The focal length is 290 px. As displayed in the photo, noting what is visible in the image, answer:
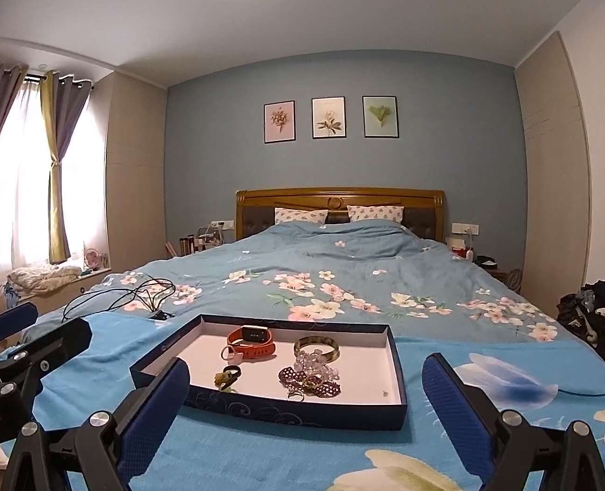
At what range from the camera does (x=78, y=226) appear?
2.070 m

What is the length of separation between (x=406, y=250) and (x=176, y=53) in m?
2.557

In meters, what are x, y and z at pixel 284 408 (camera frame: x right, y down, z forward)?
(-0.017, 0.145, 0.228)

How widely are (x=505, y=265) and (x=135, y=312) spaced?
8.906 feet

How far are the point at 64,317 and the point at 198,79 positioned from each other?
2818 millimetres

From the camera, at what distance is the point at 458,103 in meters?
2.054

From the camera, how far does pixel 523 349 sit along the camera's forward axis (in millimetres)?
324

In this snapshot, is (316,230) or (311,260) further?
(316,230)

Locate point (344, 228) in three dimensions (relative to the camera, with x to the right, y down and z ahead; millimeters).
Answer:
(302, -125, 2081)

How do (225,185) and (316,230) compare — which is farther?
(225,185)

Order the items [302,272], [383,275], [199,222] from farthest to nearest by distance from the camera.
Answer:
[199,222], [383,275], [302,272]

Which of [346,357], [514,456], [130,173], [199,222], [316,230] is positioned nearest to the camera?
[514,456]

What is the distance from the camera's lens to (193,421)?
0.748ft

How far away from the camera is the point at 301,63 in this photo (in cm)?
234.8

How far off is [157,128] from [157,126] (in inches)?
0.85

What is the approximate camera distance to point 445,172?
2.179 meters

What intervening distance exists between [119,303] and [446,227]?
7.704 feet

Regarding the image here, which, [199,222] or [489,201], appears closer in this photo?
[489,201]

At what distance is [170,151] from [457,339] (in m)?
3.143

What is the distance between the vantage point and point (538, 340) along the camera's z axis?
1.597 feet

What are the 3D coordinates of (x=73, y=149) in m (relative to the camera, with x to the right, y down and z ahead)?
(-2.077, -0.967, 1.916)

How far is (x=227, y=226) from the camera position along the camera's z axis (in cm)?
272.3

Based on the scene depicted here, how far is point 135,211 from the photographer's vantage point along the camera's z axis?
2.479 meters
